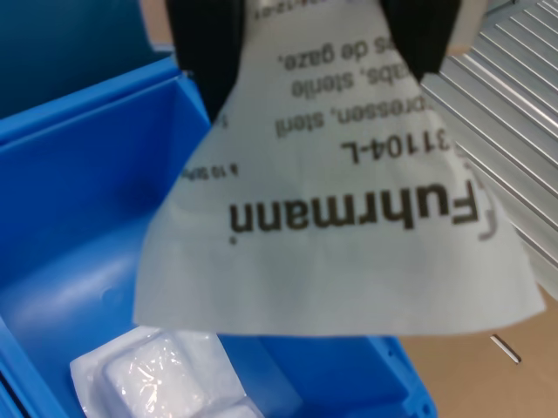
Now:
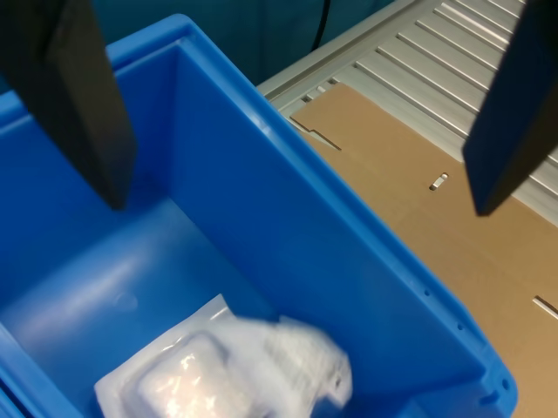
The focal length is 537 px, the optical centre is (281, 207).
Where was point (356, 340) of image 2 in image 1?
[305, 354]
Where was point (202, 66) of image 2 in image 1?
[194, 101]
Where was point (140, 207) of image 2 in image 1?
[133, 211]
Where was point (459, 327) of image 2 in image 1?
[387, 353]
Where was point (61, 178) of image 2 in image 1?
[62, 182]
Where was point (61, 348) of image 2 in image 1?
[45, 329]
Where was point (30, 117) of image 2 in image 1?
[39, 133]
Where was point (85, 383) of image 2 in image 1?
[62, 362]
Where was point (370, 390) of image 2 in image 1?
[314, 400]
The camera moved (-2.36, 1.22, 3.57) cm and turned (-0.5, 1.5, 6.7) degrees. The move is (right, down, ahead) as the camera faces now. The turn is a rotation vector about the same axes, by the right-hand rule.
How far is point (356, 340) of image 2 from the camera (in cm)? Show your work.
Same point in image 1: (305, 354)
Lens distortion: small
With the camera's turn undone = (305, 354) rotated by (0.5, -1.5, -6.7) degrees = (308, 346)
Disparity in x = 308 − 356 = -48 px
Pixels from centre = 308 − 281 = 27 px
Depth = (focal length × move right − pixels from centre × move ahead) / disparity = (537 × (-2.36) − 27 × 3.57) / (-48) = (-1267.32 − 96.39) / (-48) = -1363.71 / (-48) = 28.4 cm
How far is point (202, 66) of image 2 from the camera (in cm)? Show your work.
Same point in image 1: (194, 101)
Lens distortion: small
With the camera's turn undone = (194, 101) rotated by (0.5, -1.5, -6.7) degrees = (167, 107)
Disparity in y = 107 − 66 = 41 px
Pixels from centre = 107 − 207 = -100 px
Depth = (focal length × move down − pixels from centre × move ahead) / disparity = (537 × 1.22 − (-100) × 3.57) / 41 = (655.14 − (-357)) / 41 = 1012.14 / 41 = 24.7 cm
